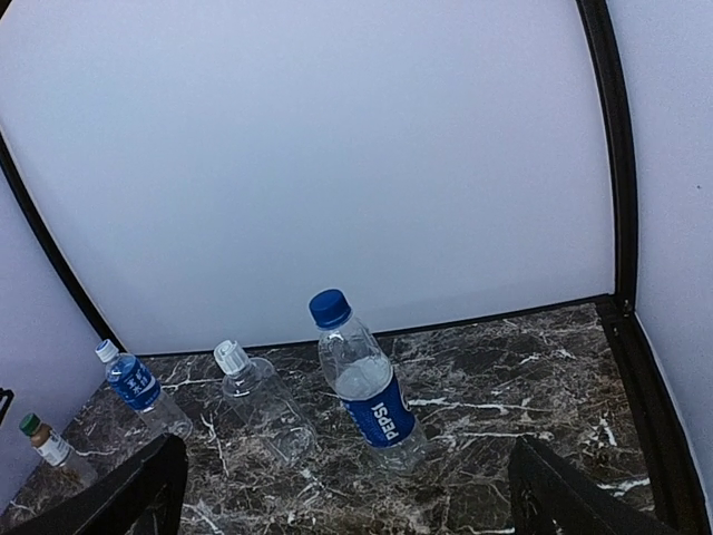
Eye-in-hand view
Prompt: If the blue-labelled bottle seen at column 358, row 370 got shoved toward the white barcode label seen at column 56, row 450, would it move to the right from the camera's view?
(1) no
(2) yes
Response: (1)

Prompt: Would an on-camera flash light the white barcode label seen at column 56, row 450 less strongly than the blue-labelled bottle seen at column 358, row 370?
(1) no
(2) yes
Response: (2)

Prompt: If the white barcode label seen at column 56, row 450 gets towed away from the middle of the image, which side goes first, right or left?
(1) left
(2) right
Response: (1)

